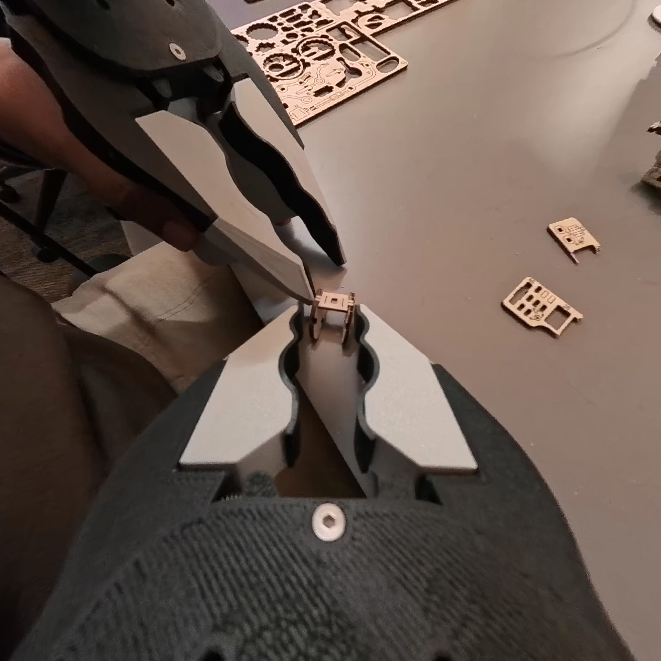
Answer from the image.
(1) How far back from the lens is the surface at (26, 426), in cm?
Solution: Somewhere near 11.7 centimetres.
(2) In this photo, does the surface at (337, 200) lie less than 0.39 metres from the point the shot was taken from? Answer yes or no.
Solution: yes
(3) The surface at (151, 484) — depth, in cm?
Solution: The camera is 5.9 centimetres from the surface at (151, 484).
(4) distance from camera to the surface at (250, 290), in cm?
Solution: Its depth is about 17.1 centimetres.
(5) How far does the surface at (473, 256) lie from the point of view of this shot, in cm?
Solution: I'd say 18.3 centimetres.
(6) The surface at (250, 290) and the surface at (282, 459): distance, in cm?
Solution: Just about 12.1 centimetres.
